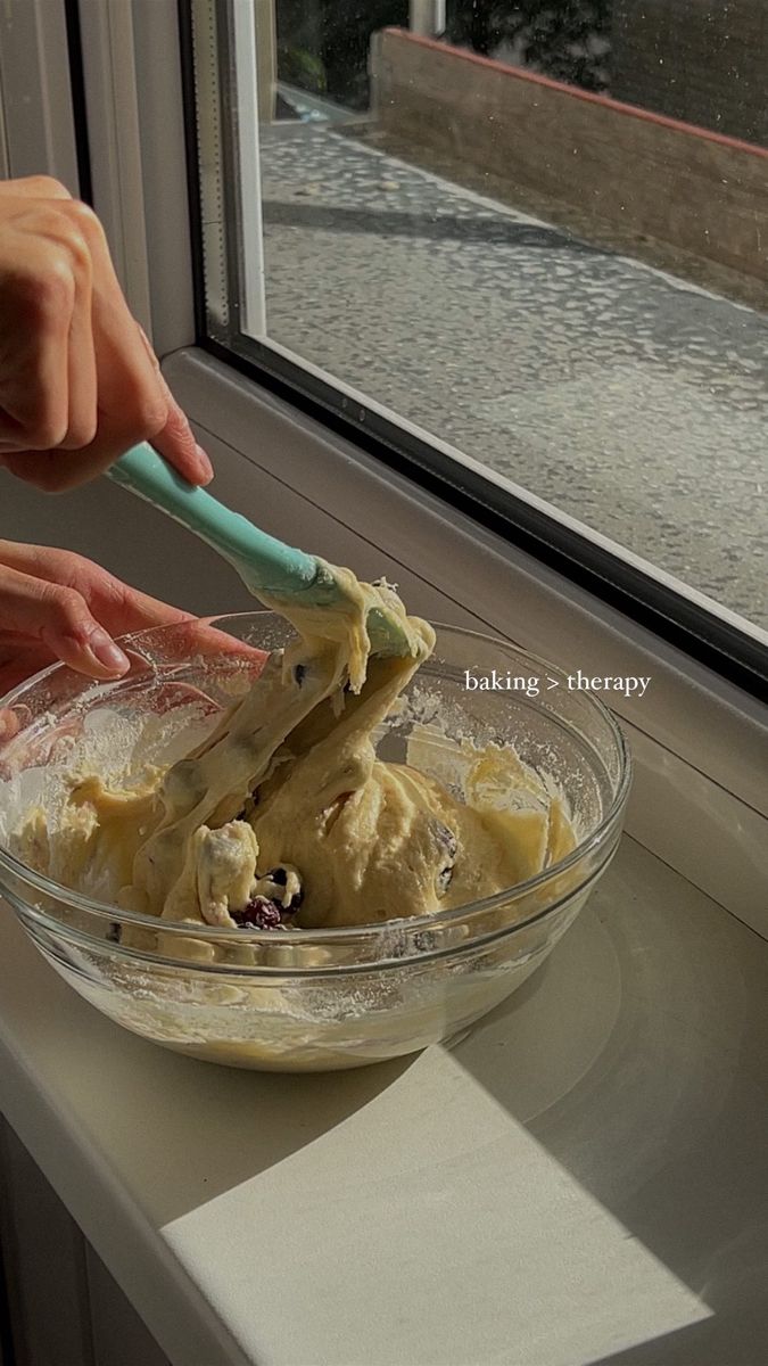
Tell me how far into the scene the point at (346, 751) sits, measured from the camera.
Options: 36.9 inches | 69.1 inches
36.9 inches
Find the distance between the teal silicone spatula near (246, 545) and the camera.
Options: 5.0 inches | 9.6 inches | 34.4 inches | 18.1 inches
34.4 inches
How long would a straight line from the point at (539, 532) to the teal silicone spatula near (246, 545) be?
Options: 4.4 inches | 9.6 inches | 2.1 inches | 1.0 inches
9.6 inches
Tell me how far into the scene the point at (587, 381) sits, measured from the camera.
Options: 23.8 inches | 42.5 inches | 75.8 inches
42.5 inches
Calculate the distance from the point at (346, 751) to the point at (587, 381).
Options: 14.4 inches | 9.3 inches
9.3 inches
Estimate how far from the lens the point at (674, 774) is.
Options: 38.9 inches | 72.1 inches
38.9 inches
Please tell me the depth of the point at (539, 532) as seen from the camera.
Options: 90.1 inches | 42.8 inches
42.8 inches
